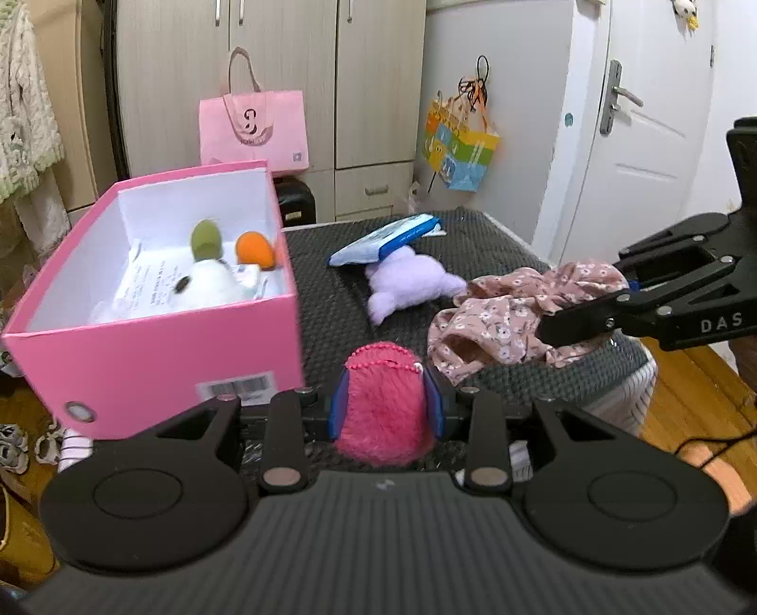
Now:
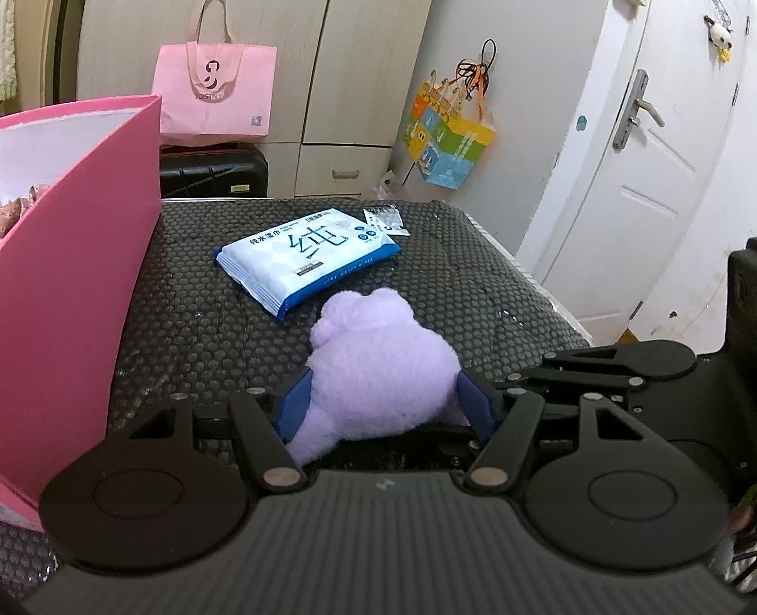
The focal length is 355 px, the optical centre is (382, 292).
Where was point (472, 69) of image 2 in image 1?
[471, 85]
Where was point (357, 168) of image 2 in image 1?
[386, 183]
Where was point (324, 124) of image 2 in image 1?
[352, 150]
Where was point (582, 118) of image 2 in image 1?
[569, 115]
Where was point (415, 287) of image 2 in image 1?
[456, 266]
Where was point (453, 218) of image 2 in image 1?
[476, 219]
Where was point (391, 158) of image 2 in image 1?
[414, 170]
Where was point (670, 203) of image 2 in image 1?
[666, 170]
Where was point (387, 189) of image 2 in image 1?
[415, 198]
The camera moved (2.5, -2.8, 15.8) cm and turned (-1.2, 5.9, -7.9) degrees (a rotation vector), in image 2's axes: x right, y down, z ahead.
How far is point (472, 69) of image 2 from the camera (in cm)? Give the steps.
Same point in image 1: (471, 85)
Lens distortion: too large to triangulate
Depth ≈ 75.5 cm
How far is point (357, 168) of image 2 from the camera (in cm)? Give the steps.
Same point in image 1: (386, 183)
Lens distortion: small
With the camera's turn undone = (386, 183) rotated by (1.2, -5.9, 7.9) degrees = (365, 174)
Shift in x = 365 - 357 = 8 px, too small to triangulate
Depth ≈ 118.0 cm
